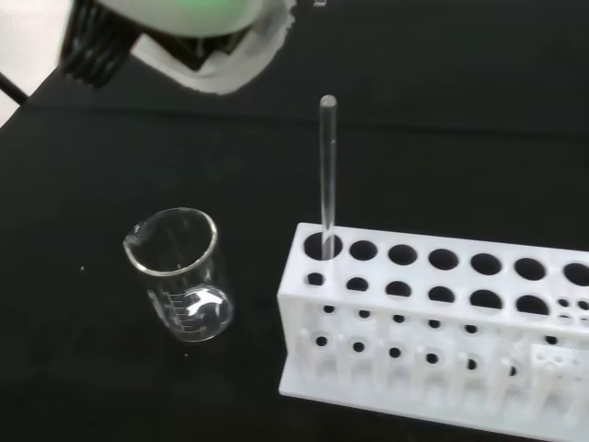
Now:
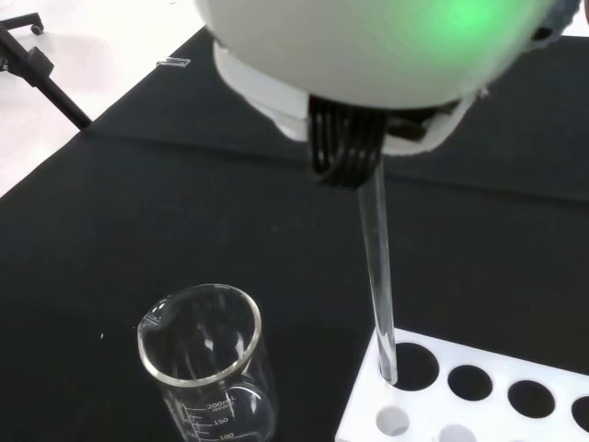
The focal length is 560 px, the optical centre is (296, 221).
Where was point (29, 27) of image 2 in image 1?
out of view
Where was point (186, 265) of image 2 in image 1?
[141, 208]
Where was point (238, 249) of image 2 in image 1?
[184, 191]
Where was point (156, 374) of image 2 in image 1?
[145, 270]
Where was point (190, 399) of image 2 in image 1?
[172, 286]
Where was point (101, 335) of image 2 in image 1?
[81, 267]
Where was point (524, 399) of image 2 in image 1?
[399, 256]
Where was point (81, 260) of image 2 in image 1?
[48, 213]
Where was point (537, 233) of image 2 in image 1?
[415, 157]
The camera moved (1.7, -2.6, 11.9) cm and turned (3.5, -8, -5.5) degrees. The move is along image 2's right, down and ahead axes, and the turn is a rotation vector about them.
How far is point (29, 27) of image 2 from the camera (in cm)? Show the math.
Match in image 1: out of view, so can't triangulate
Depth by eye: about 297.3 cm
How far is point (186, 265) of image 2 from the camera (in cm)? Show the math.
Match in image 1: (141, 208)
Lens distortion: small
Corrected for the turn = (141, 208) rotated by (-3.5, 8, 5.5) degrees = (223, 231)
Shift in x = 223 - 186 = 37 px
Pixels from centre = 223 - 296 = -73 px
Depth = (focal length * move right - pixels from centre * move ahead) / shift = (560 * 1.7 - (-73) * 11.9) / 37 = (952 - (-868.7)) / 37 = 1820.7 / 37 = 49.2 cm
